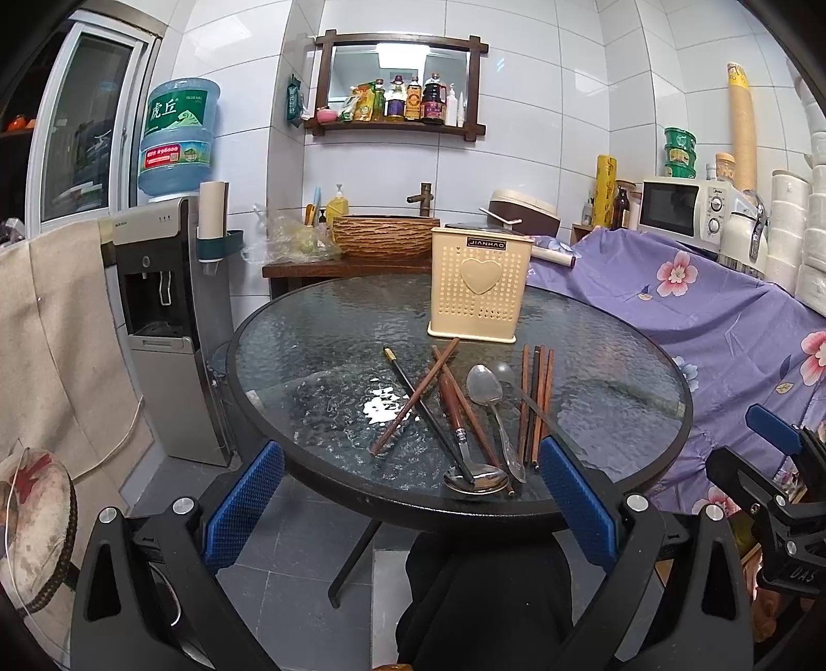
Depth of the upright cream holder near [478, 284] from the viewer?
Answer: 0.427m
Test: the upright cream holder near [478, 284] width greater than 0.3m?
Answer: No
